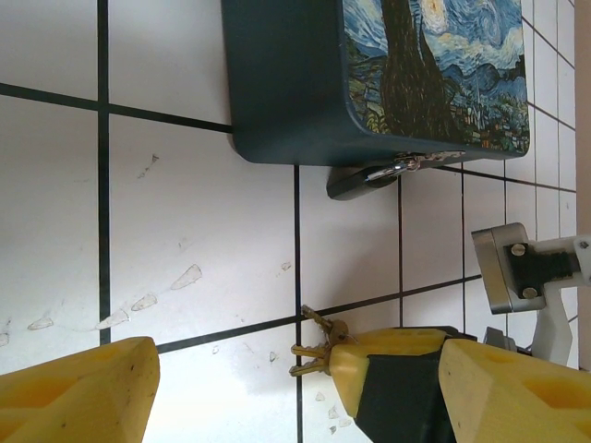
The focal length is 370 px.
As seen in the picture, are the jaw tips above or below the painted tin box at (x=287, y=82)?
below
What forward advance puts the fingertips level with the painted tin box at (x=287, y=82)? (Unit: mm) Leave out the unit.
79
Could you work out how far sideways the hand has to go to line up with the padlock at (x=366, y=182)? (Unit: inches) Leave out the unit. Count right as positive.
1.5
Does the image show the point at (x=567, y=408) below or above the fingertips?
below
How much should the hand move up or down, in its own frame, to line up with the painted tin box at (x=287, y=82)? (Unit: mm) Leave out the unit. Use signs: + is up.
59
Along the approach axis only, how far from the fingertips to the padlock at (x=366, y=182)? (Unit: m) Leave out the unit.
0.120
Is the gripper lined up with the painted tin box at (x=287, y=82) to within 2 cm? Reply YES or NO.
NO
